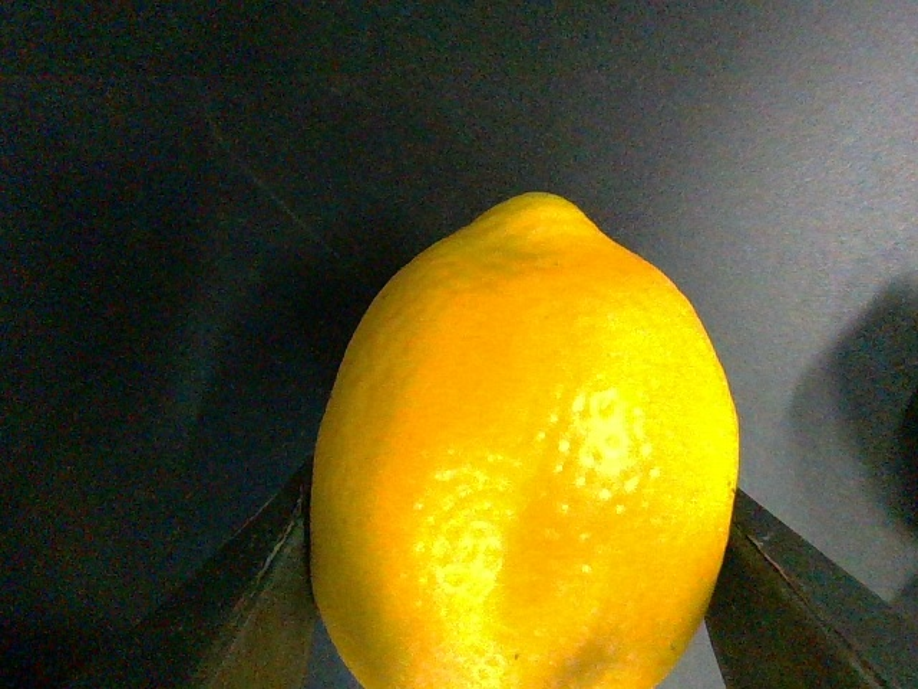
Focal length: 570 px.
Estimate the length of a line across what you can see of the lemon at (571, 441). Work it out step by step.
Physical size ≈ 5.7 cm
Opposite edges: (317, 441), (737, 441)
Apparent size = 737 - 317 = 420 px
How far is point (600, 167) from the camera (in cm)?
13.0
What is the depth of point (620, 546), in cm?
6.6
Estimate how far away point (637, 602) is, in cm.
6.7
